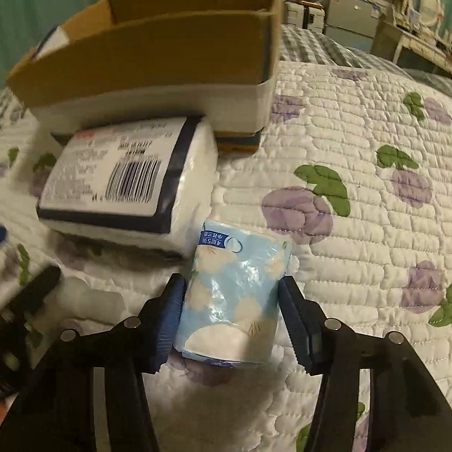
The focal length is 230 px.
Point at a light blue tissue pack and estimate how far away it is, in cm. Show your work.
Location: (235, 298)
Endpoints: (187, 285), (277, 305)
Apparent size = sqrt((277 - 187)^2 + (305 - 285)^2) = 92 px
Actual size ≈ 4.6 cm
Depth = focal length * actual size / apparent size = 230 * 4.6 / 92 = 11.5 cm
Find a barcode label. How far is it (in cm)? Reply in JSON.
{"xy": [126, 180], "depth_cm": 10.4}
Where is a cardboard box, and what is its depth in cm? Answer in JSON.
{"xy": [159, 48], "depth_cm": 8.4}
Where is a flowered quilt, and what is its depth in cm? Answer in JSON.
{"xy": [380, 232], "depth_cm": 13.5}
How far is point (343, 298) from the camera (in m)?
0.121
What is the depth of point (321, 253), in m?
0.132
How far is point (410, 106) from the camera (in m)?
0.162
